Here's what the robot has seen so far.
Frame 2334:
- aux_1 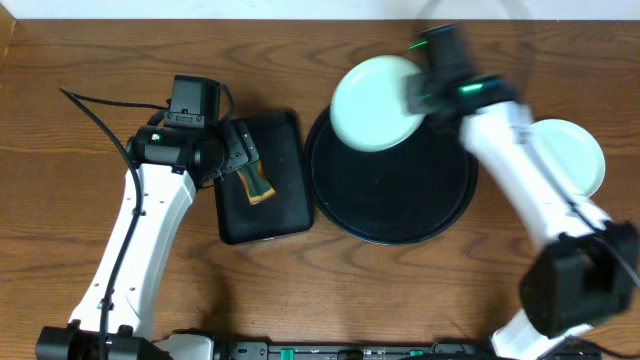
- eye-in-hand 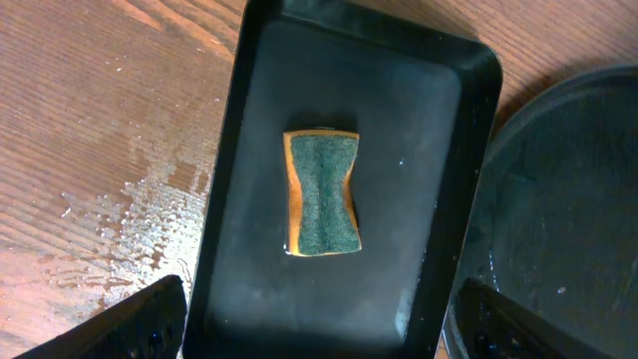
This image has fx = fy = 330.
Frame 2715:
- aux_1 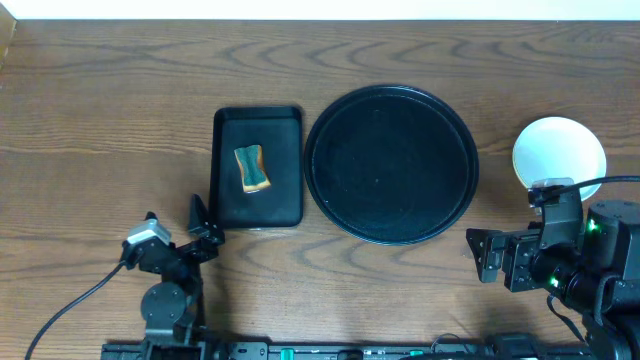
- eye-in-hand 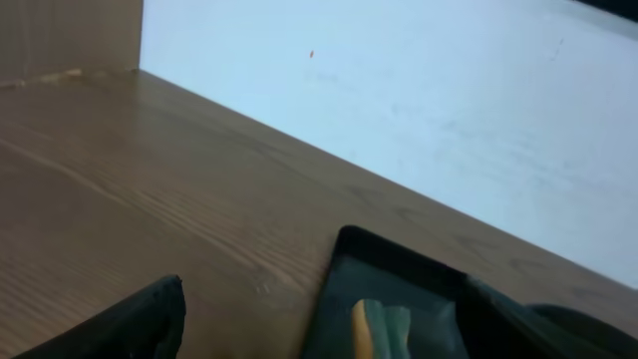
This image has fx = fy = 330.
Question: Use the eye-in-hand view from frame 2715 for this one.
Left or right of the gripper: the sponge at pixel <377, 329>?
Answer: For alignment with the sponge at pixel <377, 329>, the direction of travel is right.

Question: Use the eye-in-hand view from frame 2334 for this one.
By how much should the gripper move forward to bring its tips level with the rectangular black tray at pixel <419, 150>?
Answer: The approach depth from the fingertips to the rectangular black tray at pixel <419, 150> is about 18.2 cm.

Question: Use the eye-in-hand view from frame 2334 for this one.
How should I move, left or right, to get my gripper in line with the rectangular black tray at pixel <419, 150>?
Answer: Compared with the jaws, the rectangular black tray at pixel <419, 150> is off to the right.

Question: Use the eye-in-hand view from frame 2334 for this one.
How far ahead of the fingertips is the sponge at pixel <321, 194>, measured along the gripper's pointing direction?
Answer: Only counting the approach direction, the sponge at pixel <321, 194> is forward of the fingertip plane by 13.1 cm.

